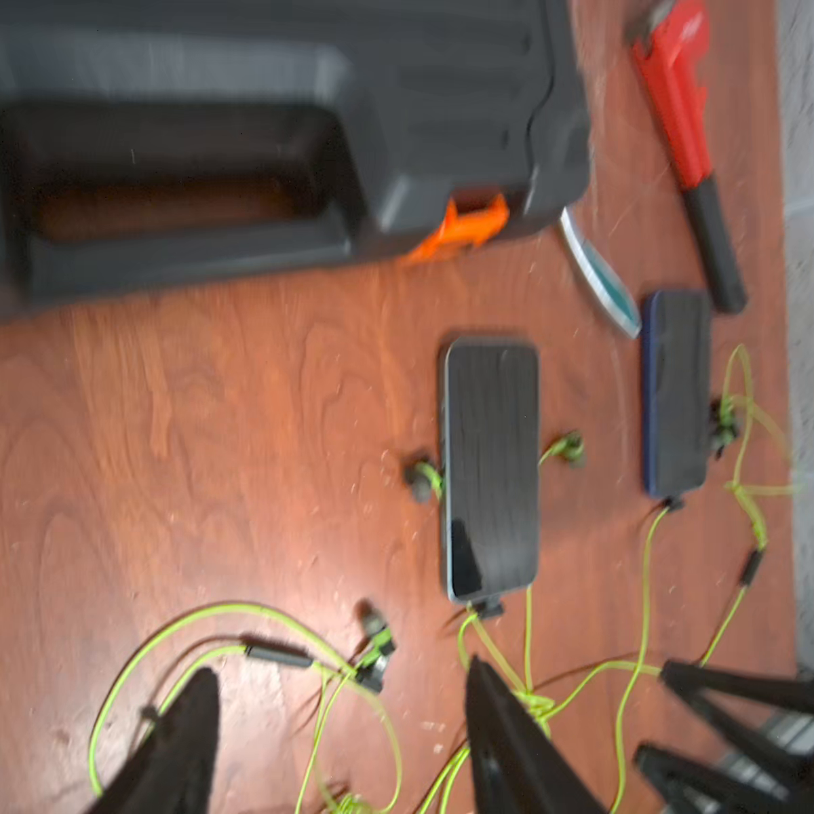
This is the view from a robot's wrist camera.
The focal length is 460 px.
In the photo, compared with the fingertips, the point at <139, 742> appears lower.
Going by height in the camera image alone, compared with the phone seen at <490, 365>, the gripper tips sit lower.
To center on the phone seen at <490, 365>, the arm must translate right.
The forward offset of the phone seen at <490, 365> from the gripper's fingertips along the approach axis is 0.196 meters.
